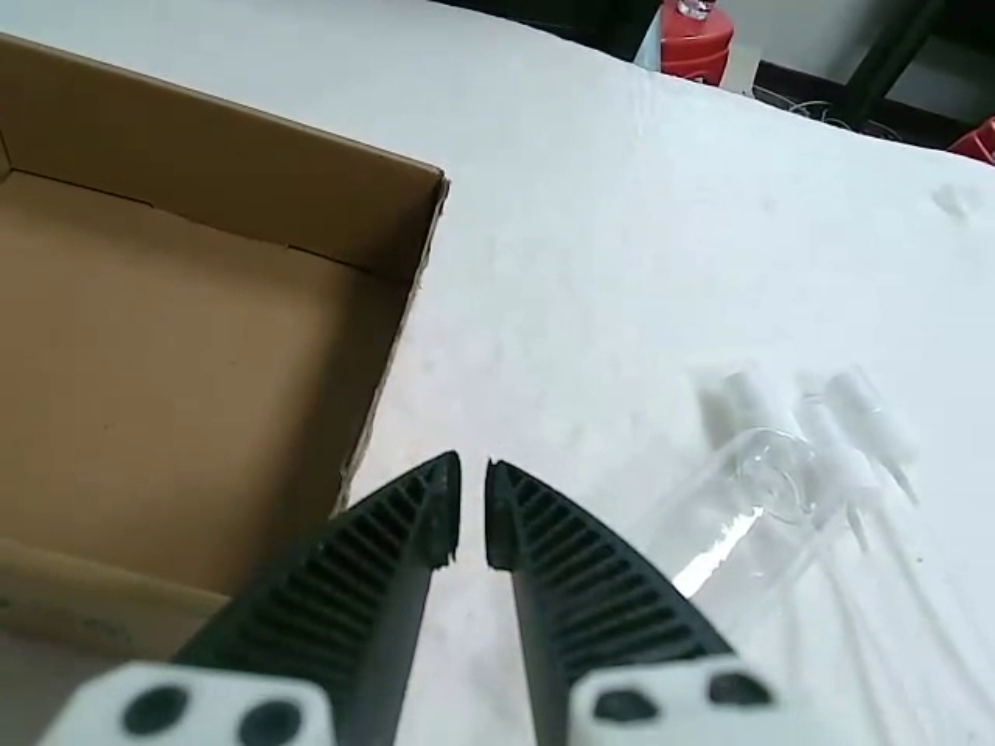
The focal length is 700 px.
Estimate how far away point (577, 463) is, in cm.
23.6
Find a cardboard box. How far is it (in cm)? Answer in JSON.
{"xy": [397, 163], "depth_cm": 23.2}
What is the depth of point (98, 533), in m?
0.18
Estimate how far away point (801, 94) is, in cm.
212.9
